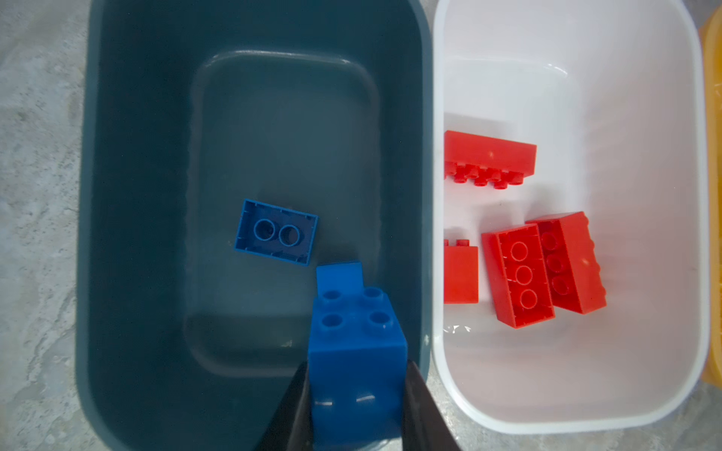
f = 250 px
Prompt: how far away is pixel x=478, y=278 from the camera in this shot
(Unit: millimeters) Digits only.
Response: 198

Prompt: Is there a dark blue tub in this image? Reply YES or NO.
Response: YES

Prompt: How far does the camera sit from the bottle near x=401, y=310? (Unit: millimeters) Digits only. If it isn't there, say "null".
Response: null

